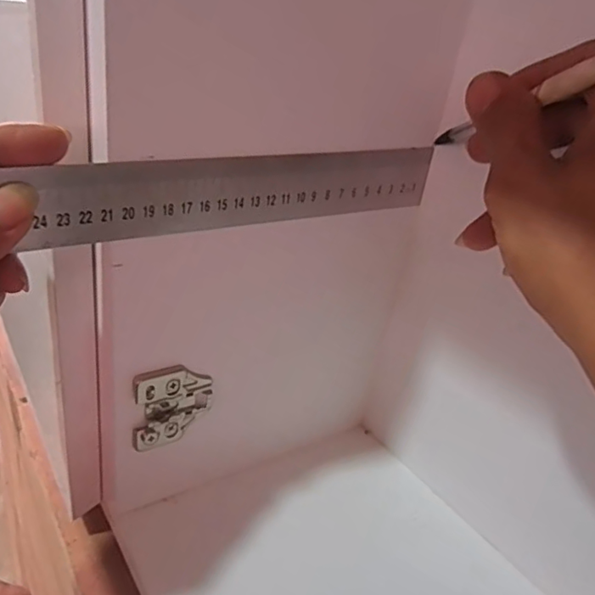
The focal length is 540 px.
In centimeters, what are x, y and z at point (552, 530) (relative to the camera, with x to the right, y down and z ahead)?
(14.2, 13.1, 32.1)

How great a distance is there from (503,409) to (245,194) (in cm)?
20.3

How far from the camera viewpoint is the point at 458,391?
368 mm

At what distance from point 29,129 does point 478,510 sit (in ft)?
1.113

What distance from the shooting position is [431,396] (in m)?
0.384

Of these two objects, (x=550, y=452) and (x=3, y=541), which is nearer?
(x=550, y=452)

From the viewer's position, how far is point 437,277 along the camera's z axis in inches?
14.49

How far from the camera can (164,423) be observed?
0.316m

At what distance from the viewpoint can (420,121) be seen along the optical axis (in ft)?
1.111

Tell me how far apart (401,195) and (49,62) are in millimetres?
218

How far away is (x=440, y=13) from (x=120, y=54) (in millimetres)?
188

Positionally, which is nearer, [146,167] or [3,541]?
[146,167]

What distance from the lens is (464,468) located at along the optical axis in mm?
370

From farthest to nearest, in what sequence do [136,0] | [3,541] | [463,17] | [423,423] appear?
[3,541] > [423,423] > [463,17] > [136,0]

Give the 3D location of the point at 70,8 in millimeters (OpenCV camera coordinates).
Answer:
(-93, -118, 215)

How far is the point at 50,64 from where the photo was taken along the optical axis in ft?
0.724

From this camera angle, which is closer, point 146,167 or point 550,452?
point 146,167

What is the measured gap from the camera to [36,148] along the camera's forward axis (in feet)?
0.688

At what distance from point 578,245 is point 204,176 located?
0.525 feet

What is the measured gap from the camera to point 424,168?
0.354 metres

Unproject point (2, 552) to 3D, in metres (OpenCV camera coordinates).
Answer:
(-0.578, 0.497, 1.010)

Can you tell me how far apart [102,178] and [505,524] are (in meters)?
0.309

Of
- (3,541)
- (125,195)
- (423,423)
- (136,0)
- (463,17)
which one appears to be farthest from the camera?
(3,541)
